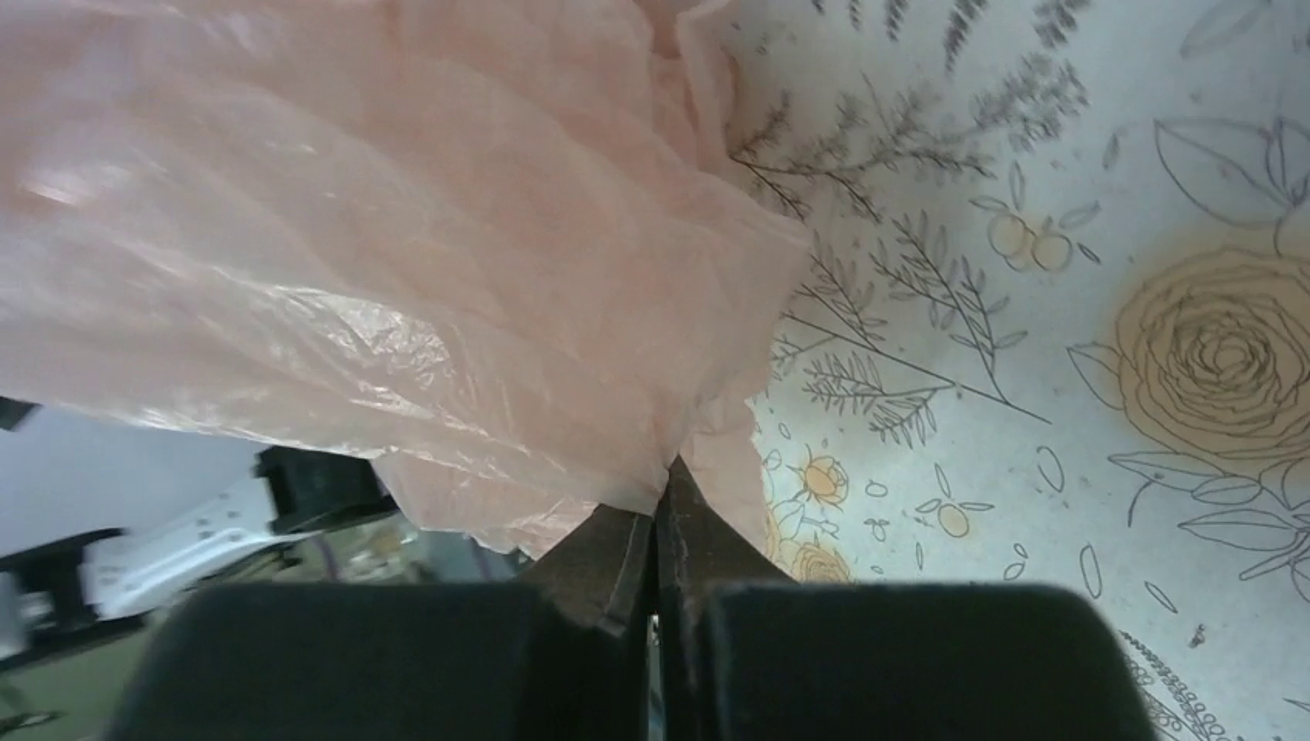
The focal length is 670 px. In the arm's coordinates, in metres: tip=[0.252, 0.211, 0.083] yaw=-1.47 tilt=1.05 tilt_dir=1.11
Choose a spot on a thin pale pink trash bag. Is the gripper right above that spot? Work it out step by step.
Thin pale pink trash bag: at (388, 246)
Where the gripper would land: (883, 384)
Error right in the image: about -0.026 m
Error up in the image: about 0.049 m
Image right, in the arm's axes = (cos(yaw), sin(yaw)) = (cos(-1.47), sin(-1.47)) = (0.101, -0.995)
Image up, in the arm's axes = (-sin(yaw), cos(yaw)) = (0.995, 0.101)
Move = error right * image right + error up * image up = -0.026 * (0.101, -0.995) + 0.049 * (0.995, 0.101) = (0.046, 0.031) m
Target = tip + move = (0.252, 0.211) + (0.046, 0.031) = (0.298, 0.242) m
Distance to move = sqrt(0.046^2 + 0.031^2) = 0.055 m
Lined up (within 0.02 m)? 0.055 >= 0.02, so no
